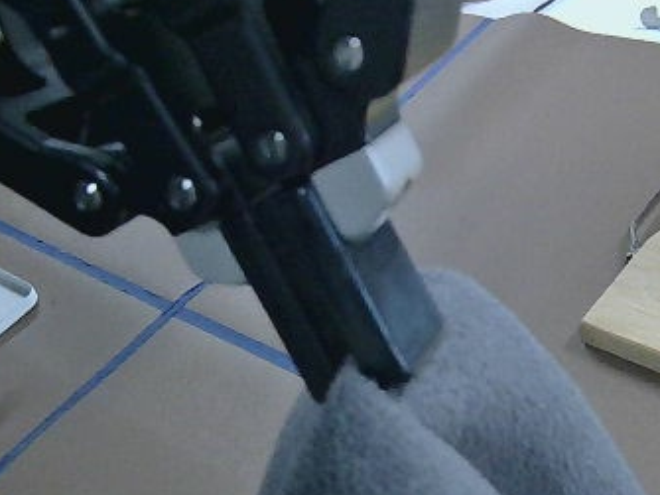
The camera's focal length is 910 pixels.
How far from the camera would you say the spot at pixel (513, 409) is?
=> 0.192m
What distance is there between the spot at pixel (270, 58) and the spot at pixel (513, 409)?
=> 0.089m
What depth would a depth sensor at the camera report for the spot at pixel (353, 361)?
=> 0.180m
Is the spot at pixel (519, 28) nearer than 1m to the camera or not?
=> yes
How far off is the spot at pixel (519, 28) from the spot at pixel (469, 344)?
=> 0.647m
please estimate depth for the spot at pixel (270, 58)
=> 0.161m
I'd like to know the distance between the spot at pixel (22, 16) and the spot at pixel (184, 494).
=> 0.373m
